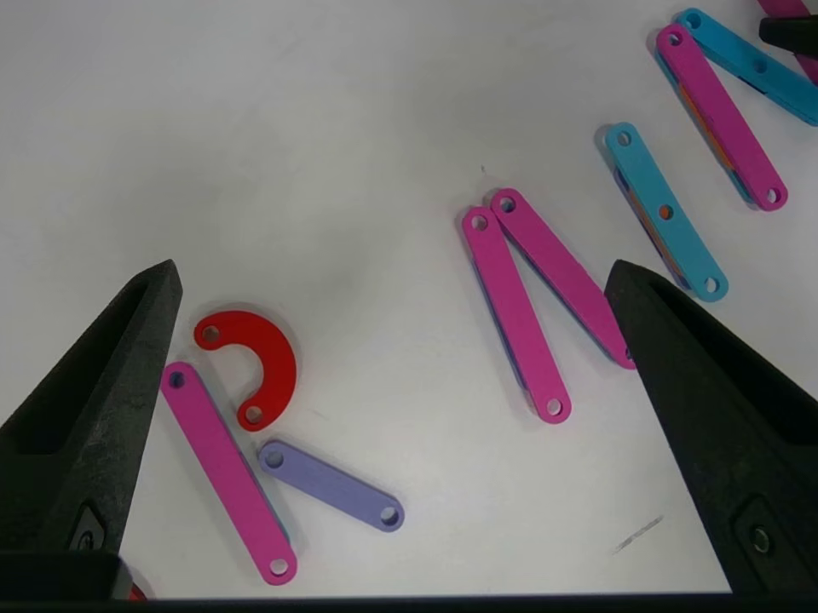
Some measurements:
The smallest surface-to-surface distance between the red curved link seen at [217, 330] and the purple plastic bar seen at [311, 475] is 0.008 metres.
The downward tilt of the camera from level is 80°.
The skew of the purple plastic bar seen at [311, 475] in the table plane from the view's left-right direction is 27°.
